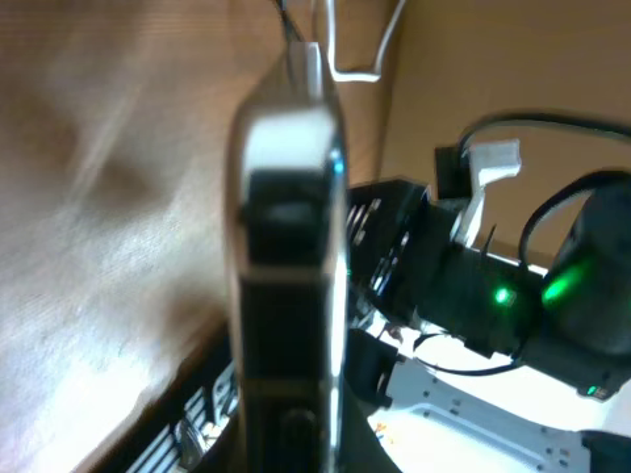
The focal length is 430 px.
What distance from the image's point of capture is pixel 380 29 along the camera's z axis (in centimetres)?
65.9

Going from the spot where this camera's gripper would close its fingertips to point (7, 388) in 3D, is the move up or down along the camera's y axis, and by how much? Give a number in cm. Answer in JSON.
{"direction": "down", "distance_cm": 5.1}

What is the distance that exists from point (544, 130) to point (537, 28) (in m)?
0.167

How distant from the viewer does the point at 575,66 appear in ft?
2.254

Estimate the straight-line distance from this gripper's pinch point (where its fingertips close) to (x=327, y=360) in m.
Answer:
0.044

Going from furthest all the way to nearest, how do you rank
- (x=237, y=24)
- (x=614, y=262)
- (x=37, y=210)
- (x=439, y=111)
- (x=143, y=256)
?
(x=439, y=111) > (x=237, y=24) > (x=143, y=256) > (x=37, y=210) > (x=614, y=262)

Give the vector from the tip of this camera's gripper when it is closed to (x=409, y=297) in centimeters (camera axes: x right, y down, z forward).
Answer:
(5.6, 0.1, 15.0)

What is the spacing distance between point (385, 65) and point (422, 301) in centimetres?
58.8

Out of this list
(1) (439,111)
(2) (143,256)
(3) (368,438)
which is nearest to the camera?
(3) (368,438)

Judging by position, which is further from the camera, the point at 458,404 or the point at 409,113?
the point at 409,113

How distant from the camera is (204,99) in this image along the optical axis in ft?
1.056

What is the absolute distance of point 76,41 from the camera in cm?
21.8

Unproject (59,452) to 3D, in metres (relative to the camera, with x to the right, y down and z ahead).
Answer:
(-0.171, 0.144, 0.279)

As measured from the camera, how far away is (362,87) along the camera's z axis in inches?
25.92

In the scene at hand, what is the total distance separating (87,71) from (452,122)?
0.707 meters

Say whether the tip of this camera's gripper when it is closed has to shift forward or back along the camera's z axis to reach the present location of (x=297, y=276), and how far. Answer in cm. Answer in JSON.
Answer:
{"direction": "back", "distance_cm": 4.5}

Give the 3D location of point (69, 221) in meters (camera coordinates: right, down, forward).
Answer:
(-0.141, -0.009, 0.241)

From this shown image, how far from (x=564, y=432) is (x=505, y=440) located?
0.059m

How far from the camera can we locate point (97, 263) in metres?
0.269

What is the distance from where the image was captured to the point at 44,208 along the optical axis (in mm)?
225

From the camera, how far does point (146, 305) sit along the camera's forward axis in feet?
1.056

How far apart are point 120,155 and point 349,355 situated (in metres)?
0.276

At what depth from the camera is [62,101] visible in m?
0.220

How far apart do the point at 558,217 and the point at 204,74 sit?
71.4 cm

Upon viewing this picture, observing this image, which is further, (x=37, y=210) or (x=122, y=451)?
(x=122, y=451)

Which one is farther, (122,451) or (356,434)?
(122,451)

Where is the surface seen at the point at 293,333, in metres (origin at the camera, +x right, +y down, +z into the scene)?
(-0.003, 0.012, 0.052)
